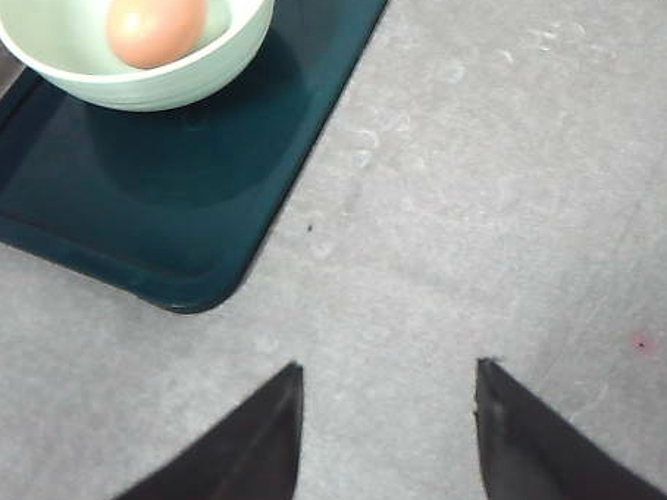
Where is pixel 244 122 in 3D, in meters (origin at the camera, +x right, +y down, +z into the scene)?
(-0.046, -0.066, 0.347)

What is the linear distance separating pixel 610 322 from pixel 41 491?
0.249 m

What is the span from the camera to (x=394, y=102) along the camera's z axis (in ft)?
1.137

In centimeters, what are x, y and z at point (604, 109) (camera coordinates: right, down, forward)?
(14.0, -7.2, 33.2)

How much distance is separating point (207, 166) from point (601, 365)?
208mm

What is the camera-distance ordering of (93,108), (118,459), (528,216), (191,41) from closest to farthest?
(118,459), (528,216), (191,41), (93,108)

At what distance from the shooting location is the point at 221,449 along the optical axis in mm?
93

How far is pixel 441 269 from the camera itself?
0.306 m

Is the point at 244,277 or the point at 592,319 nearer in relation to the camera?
the point at 592,319

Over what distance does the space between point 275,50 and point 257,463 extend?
0.306 metres

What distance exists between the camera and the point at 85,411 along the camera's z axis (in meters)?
0.298

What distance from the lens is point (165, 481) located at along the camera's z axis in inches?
3.37

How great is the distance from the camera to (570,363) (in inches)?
11.11

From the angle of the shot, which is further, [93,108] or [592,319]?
[93,108]

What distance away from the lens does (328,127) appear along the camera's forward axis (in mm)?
345

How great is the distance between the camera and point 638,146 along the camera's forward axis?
0.321m

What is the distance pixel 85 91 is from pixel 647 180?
25.9cm

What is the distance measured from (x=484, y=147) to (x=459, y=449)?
0.482 feet

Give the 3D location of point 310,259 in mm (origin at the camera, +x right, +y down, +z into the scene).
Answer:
(-11, 4, 315)

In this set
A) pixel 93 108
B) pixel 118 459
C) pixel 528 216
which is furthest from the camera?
pixel 93 108

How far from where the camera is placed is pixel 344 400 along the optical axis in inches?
11.31

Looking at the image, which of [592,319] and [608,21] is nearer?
[592,319]

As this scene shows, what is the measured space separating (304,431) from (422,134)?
0.512 feet
